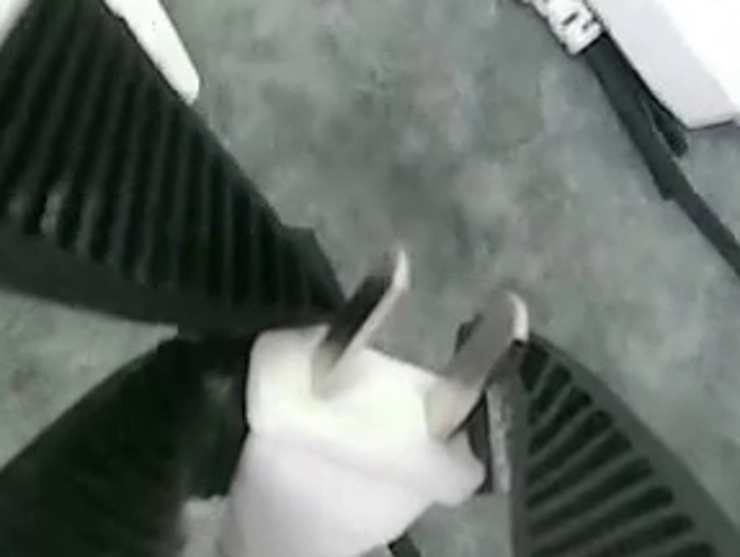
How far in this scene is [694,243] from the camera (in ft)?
0.90

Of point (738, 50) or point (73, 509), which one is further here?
point (738, 50)

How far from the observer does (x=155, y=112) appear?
3.25 inches

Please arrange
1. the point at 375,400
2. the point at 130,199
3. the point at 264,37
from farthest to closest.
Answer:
the point at 264,37, the point at 375,400, the point at 130,199

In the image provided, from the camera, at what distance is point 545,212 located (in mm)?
266

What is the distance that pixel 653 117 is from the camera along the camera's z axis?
0.892 ft

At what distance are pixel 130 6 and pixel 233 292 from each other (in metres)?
0.14

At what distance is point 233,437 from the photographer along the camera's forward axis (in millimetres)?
111

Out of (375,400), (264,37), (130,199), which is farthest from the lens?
(264,37)

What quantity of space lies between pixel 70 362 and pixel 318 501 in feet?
0.45

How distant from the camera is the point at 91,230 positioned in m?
0.08

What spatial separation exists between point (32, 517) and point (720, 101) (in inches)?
8.04

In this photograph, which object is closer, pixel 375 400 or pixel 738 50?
pixel 375 400

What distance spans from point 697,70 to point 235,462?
17.9 cm

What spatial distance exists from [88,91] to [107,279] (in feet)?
0.05

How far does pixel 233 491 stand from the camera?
0.11 m

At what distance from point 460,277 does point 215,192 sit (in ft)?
0.56

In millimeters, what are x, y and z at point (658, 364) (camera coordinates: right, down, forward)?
(67, 20, 270)

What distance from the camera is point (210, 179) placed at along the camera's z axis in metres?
0.09

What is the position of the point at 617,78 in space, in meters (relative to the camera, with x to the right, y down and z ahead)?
(0.058, -0.046, 0.266)

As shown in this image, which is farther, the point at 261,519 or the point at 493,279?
the point at 493,279

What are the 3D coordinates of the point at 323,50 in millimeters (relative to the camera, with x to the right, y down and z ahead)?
(-10, -51, 256)

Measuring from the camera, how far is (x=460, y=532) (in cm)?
25.5
